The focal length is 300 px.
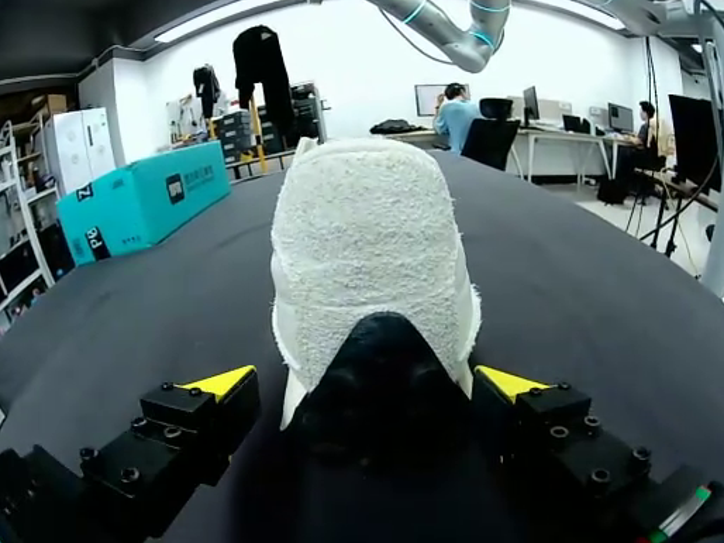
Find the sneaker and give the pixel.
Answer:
[372, 323]

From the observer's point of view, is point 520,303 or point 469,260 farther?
point 469,260

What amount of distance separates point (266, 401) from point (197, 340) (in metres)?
0.09

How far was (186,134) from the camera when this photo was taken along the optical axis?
9.516ft

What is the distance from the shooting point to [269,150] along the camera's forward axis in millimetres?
2633

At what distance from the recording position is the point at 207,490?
93 millimetres

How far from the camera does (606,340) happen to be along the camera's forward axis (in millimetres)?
134

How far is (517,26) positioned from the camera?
7.472ft

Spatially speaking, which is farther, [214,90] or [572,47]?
[572,47]

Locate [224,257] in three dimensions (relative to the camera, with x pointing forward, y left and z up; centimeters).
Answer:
(33.4, 16.7, 1.6)

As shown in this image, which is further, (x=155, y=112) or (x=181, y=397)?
(x=155, y=112)

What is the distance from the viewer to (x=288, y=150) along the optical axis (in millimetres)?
2597

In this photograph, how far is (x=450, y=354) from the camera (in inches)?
3.99

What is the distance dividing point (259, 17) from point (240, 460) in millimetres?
3825

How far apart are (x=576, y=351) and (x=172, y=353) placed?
0.27 m

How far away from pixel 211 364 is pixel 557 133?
11.252 ft

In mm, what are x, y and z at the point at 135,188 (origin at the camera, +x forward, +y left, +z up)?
(383, 385, 136)

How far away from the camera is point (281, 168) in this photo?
313.0 centimetres
